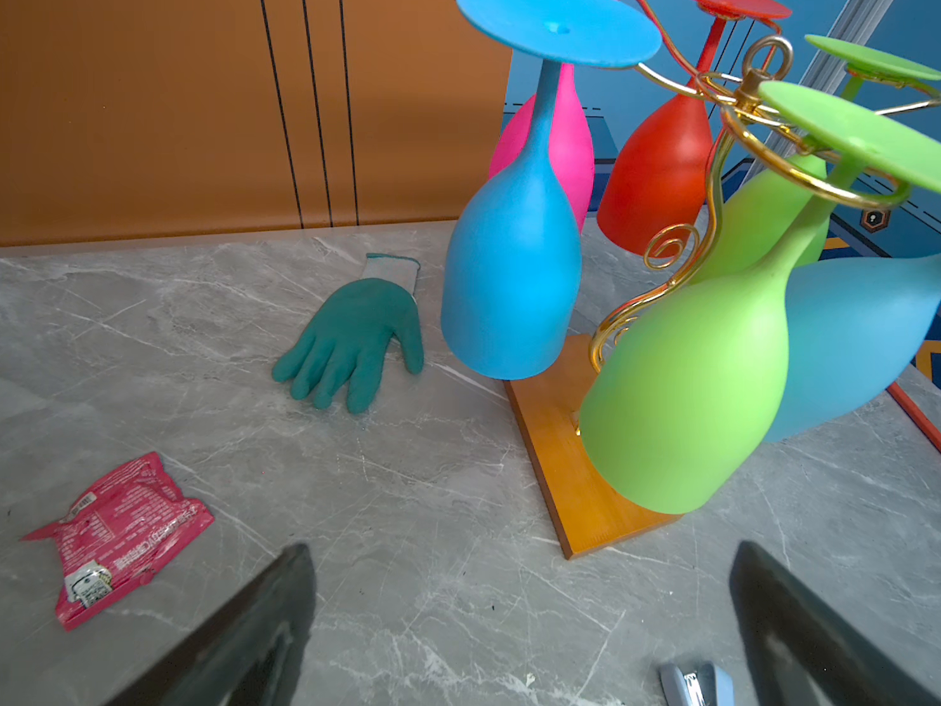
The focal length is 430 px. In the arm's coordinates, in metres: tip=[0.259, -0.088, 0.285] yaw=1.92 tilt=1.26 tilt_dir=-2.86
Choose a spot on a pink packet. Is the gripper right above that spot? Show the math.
Pink packet: pixel (131, 522)
Spot straight below the gripper: below the picture
Gap right in the picture ≈ -0.229 m
Gap up in the picture ≈ 0.095 m
Picture right, in the arm's axes = (cos(yaw), sin(yaw)) = (cos(1.92), sin(1.92)) = (-0.342, 0.940)
Picture up, in the arm's axes = (-sin(yaw), cos(yaw)) = (-0.940, -0.342)
Move = gap right × picture right + gap up × picture up = -0.229 × (-0.342, 0.940) + 0.095 × (-0.940, -0.342) = (-0.011, -0.248) m
New position = tip + move = (0.259, -0.088) + (-0.011, -0.248) = (0.248, -0.336) m
Length of the move = √((-0.011)² + (-0.248)²) = 0.248 m
Lined up (within 0.02 m)? 0.248 ≥ 0.02, so no
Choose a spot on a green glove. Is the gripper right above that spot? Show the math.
Green glove: pixel (368, 313)
Spot straight below the gripper: below the picture
Gap right in the picture ≈ -0.117 m
Gap up in the picture ≈ 0.312 m
Picture right, in the arm's axes = (cos(yaw), sin(yaw)) = (cos(1.92), sin(1.92)) = (-0.342, 0.940)
Picture up, in the arm's axes = (-sin(yaw), cos(yaw)) = (-0.940, -0.342)
Move = gap right × picture right + gap up × picture up = -0.117 × (-0.342, 0.940) + 0.312 × (-0.940, -0.342) = (-0.253, -0.217) m
New position = tip + move = (0.259, -0.088) + (-0.253, -0.217) = (0.006, -0.305) m
Length of the move = √((-0.253)² + (-0.217)²) = 0.333 m
Lined up (within 0.02 m)? 0.333 ≥ 0.02, so no
